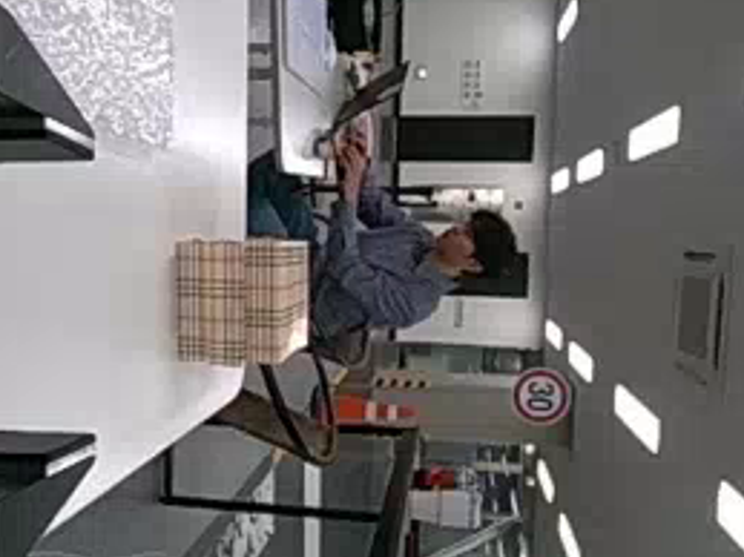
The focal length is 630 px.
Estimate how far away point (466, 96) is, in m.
8.356
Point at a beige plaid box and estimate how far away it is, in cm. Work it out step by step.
Location: (242, 279)
Edge pixels: (242, 242), (245, 363)
Size in pixels = sqrt((245 - 242)**2 + (363 - 242)**2) = 121 px
Physical size ~ 10.1 cm
Depth = focal length * physical size / size in pixels = 630 * 10.1 / 121 = 52.6 cm
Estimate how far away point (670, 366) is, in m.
4.521
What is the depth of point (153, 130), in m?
0.440
